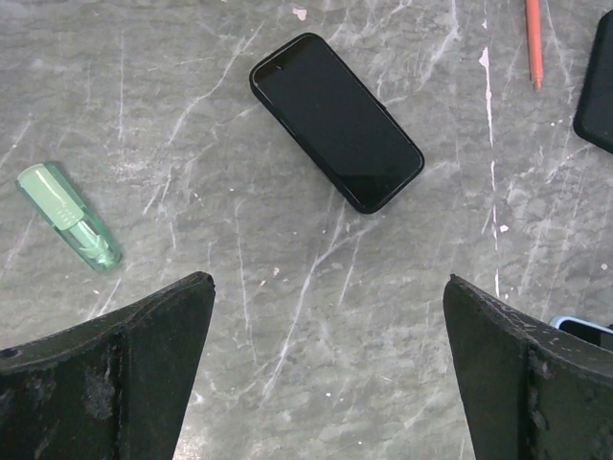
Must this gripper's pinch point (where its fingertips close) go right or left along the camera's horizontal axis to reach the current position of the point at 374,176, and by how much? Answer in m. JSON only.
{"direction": "right", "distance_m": 0.048}

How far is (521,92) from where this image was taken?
1.253 ft

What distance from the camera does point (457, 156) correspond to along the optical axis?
0.361 metres

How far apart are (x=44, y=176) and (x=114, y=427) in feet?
0.856

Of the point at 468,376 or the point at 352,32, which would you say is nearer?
the point at 468,376

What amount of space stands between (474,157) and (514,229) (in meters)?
0.075

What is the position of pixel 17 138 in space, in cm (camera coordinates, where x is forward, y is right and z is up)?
(31.2, -20.5, 6.5)

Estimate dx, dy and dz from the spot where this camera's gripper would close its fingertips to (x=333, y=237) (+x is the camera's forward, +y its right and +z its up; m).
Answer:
(0.185, 0.015, 0.013)

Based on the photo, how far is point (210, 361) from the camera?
307mm

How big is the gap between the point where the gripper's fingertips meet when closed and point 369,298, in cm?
19.0

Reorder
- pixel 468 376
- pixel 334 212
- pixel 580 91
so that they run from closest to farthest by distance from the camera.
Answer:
1. pixel 468 376
2. pixel 334 212
3. pixel 580 91

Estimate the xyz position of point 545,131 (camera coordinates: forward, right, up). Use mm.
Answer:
(380, 231, 95)

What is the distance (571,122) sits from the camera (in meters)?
0.386

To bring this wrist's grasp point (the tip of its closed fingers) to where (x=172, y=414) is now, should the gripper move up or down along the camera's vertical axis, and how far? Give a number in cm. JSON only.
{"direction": "down", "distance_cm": 3.4}

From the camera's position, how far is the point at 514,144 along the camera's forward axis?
37.2 centimetres

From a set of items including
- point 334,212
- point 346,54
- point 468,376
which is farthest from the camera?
point 346,54

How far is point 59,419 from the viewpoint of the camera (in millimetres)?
74

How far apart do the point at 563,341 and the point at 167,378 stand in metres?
0.099

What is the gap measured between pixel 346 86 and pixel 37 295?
276mm

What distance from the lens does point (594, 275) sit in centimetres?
36.4

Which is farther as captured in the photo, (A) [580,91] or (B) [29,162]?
(A) [580,91]

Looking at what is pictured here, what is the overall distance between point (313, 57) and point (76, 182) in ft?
0.676

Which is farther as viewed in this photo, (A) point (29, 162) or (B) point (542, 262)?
(B) point (542, 262)

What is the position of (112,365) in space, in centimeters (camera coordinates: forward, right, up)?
(9.0, -4.0, -2.9)

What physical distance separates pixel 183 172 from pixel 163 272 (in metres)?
0.077

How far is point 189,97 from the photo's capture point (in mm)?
334

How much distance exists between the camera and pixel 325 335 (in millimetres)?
321
